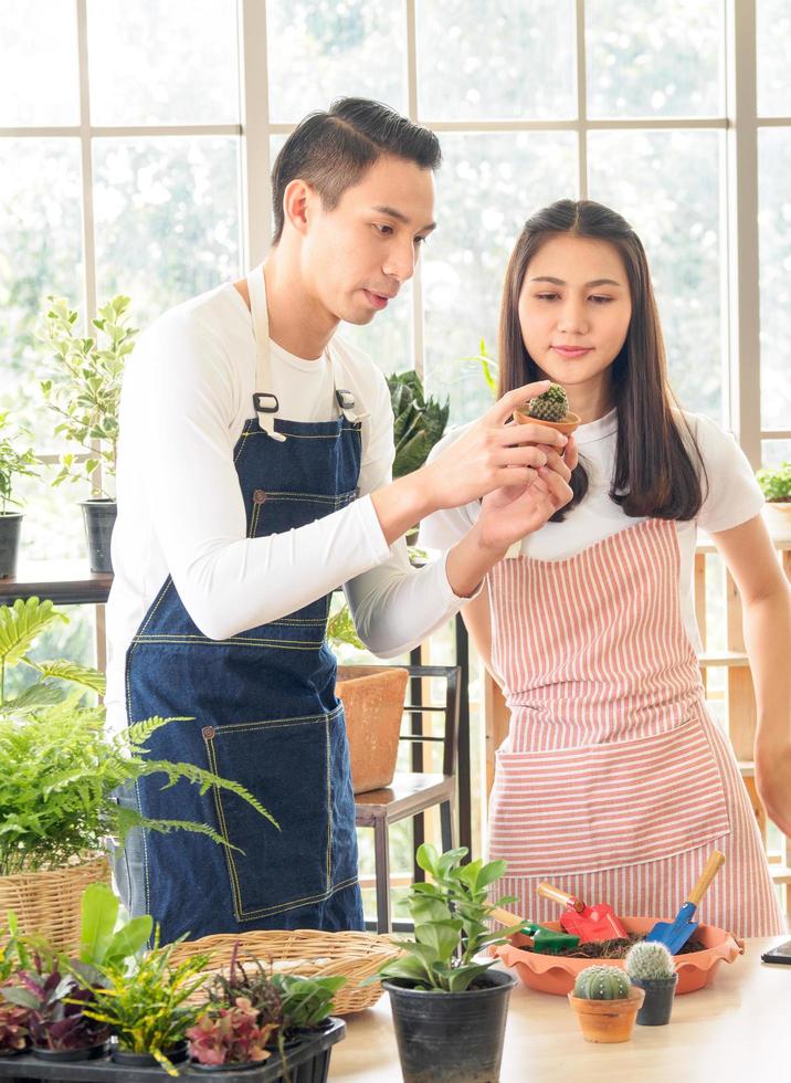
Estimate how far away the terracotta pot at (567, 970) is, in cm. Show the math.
Edges: (494, 956), (744, 952)
Real span across the line of sight ≈ 26.7 cm
Apparent span = √((744 − 494)² + (956 − 952)²) = 250 px
Focal length ≈ 2790 px
Distance = focal length × real span ÷ apparent span = 2790 × 26.7 ÷ 250 = 298.0 cm
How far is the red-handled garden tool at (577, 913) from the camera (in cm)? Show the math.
Edges: (539, 895), (622, 923)
Real span across the line of sight ≈ 9.8 cm
Apparent span = √((622 − 539)² + (923 − 895)²) = 88 px
Distance = focal length × real span ÷ apparent span = 2790 × 9.8 ÷ 88 = 310.7 cm
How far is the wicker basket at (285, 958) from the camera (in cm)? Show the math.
Edges: (173, 951), (397, 956)
Real span across the line of sight ≈ 23.4 cm
Apparent span = √((397 − 173)² + (956 − 951)²) = 224 px
Distance = focal length × real span ÷ apparent span = 2790 × 23.4 ÷ 224 = 291.5 cm
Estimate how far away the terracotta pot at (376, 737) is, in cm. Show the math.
Edges: (372, 665), (366, 793)
Real span across the line of sight ≈ 20.9 cm
Apparent span = √((372 − 366)² + (793 − 665)²) = 128 px
Distance = focal length × real span ÷ apparent span = 2790 × 20.9 ÷ 128 = 455.6 cm
